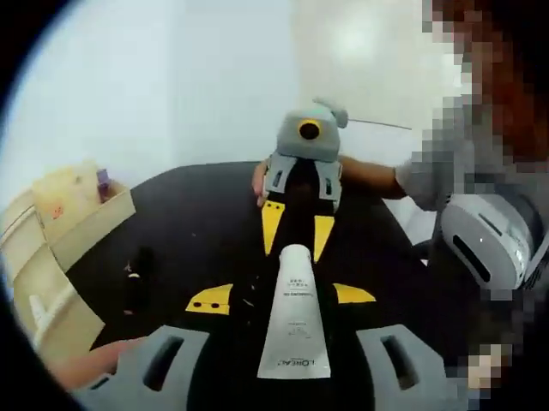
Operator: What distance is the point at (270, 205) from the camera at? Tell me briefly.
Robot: Maybe 189 mm.
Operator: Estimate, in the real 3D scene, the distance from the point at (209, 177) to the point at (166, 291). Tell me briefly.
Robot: It comes to 384 mm.
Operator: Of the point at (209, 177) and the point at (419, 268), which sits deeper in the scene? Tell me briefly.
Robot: The point at (209, 177), it's more distant.
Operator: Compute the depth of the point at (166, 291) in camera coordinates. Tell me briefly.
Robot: It's roughly 139 mm from the lens.
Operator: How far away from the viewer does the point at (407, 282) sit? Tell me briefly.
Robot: 133 mm or so.
